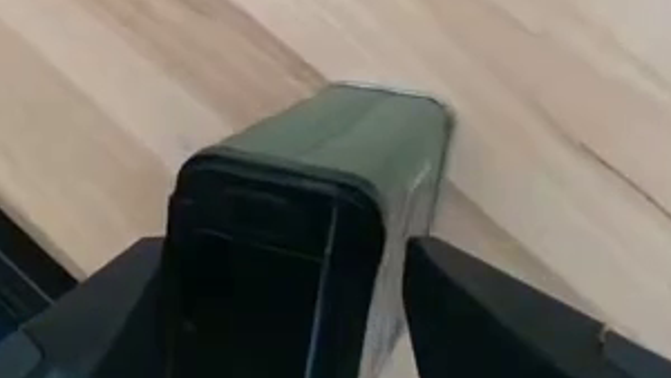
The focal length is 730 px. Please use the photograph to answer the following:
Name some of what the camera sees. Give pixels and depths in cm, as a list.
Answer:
- dark green box (300, 278): 10.4 cm

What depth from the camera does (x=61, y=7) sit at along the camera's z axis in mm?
187

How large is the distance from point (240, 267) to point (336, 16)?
89 mm

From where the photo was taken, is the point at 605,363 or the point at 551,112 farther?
the point at 551,112

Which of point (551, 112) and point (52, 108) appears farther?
point (52, 108)

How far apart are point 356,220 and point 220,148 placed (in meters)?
0.023

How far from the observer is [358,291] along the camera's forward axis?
0.344 ft

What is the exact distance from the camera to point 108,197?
201 millimetres

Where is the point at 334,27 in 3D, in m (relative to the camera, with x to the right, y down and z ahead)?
(-0.001, -0.039, 0.176)

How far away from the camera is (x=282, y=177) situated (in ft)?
0.333

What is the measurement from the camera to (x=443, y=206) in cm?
18.5

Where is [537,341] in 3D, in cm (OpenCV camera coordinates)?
(2.0, 1.6, 8.0)

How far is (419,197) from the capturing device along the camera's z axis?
0.447 feet

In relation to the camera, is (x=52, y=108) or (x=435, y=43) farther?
(x=52, y=108)

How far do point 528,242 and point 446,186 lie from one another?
24mm

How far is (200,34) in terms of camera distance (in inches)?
7.18

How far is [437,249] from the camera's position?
0.109 m

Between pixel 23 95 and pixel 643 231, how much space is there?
0.164m
